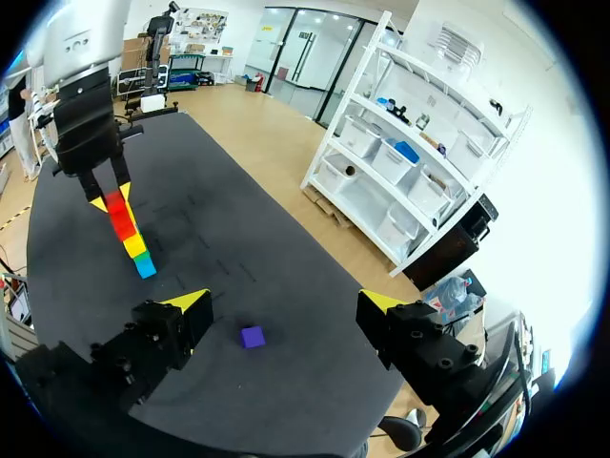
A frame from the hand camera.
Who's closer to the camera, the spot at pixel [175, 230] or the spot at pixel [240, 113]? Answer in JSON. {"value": "spot at pixel [175, 230]"}
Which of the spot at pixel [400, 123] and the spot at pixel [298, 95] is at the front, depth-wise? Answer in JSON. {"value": "spot at pixel [400, 123]"}
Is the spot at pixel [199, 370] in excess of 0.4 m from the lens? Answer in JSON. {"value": false}
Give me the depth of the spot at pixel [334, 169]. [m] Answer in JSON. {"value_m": 1.50}
